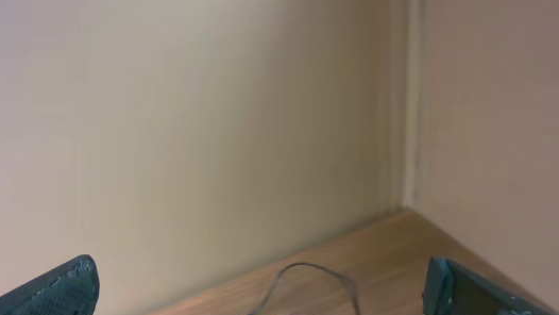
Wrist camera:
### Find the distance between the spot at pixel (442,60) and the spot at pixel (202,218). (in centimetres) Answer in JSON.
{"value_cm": 46}

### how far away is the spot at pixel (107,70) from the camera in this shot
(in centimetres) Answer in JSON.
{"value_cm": 43}

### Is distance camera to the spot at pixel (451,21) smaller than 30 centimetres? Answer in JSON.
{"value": false}

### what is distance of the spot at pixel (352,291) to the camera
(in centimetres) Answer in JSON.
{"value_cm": 57}

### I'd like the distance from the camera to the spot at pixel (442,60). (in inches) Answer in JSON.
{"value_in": 22}

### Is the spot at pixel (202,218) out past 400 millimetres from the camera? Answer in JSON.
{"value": true}

